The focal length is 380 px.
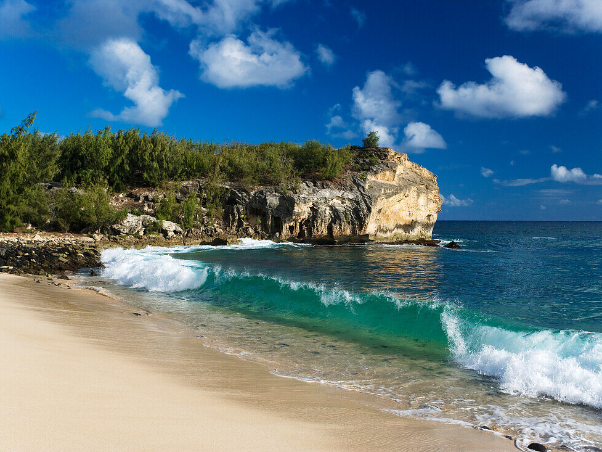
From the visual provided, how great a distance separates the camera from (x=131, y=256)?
72.2 ft

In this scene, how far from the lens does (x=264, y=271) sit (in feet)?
63.8

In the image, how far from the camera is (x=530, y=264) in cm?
2372

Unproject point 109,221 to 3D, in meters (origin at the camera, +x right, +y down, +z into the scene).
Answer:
(-17.18, -0.39, 33.94)

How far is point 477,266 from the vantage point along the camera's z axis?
22.9m

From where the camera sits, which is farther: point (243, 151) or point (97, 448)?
point (243, 151)

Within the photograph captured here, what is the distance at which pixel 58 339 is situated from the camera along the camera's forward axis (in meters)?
6.13

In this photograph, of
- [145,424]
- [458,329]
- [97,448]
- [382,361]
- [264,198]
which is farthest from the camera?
[264,198]

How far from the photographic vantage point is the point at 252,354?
7324mm

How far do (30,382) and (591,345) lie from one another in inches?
349

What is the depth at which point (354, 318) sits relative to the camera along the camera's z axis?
1067 centimetres

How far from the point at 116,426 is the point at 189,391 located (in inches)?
63.6

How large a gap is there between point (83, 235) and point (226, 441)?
33.1 meters

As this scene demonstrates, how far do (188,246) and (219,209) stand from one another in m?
9.48

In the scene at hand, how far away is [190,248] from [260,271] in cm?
1452

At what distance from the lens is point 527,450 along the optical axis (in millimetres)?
4049

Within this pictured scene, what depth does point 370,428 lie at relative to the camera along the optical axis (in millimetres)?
4221

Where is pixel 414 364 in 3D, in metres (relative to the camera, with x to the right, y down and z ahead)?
(2.20, 2.66, 7.22)

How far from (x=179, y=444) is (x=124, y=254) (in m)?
22.4

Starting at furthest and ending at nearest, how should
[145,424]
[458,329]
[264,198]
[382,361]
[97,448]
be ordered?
[264,198]
[458,329]
[382,361]
[145,424]
[97,448]

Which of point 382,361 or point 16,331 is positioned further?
point 382,361

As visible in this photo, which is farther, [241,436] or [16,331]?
[16,331]

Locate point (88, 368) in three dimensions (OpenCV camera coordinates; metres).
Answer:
(-2.63, 1.76, 4.68)
